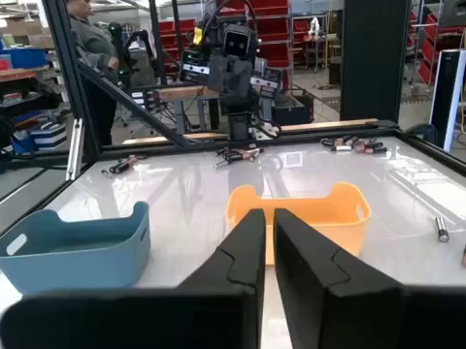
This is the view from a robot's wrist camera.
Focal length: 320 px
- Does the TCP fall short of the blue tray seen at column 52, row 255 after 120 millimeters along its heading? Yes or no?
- Yes.
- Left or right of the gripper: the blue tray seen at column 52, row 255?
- Left.
